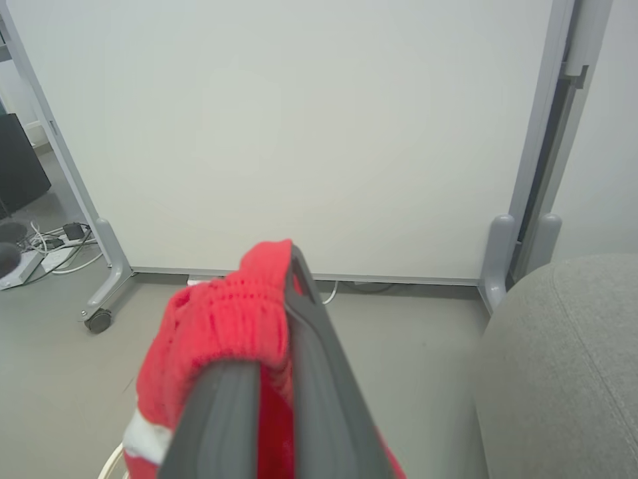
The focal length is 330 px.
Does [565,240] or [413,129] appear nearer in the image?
[413,129]

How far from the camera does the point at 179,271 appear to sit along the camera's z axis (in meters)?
0.879

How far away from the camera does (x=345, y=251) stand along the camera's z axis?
0.770m

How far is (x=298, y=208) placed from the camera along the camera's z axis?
720mm

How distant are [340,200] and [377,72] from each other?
9.85 inches

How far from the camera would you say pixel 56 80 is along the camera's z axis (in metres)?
0.613

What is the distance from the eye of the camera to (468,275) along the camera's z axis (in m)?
0.768

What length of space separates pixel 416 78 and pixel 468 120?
0.118 metres

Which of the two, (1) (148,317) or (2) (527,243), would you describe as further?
(1) (148,317)

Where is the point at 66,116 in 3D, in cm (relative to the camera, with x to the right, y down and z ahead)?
(-56.8, -27.9, 65.8)

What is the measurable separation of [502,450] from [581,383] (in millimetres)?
139

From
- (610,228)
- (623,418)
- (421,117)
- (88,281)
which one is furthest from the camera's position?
(88,281)

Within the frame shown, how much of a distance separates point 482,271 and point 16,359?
1.146 meters

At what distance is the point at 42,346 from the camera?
75.1 cm

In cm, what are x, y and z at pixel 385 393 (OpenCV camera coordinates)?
(12.5, 29.2, 63.4)

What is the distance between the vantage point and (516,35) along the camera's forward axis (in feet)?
1.673

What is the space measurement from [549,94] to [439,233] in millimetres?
300

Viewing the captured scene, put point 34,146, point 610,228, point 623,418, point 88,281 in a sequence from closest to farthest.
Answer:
point 623,418
point 610,228
point 88,281
point 34,146

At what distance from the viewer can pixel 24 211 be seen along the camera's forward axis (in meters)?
1.526

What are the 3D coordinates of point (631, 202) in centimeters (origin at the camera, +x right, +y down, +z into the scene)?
(56.4, -6.7, 62.9)

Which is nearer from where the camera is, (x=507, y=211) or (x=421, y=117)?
(x=421, y=117)

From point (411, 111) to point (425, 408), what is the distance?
0.530m

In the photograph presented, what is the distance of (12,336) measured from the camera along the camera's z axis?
0.787m
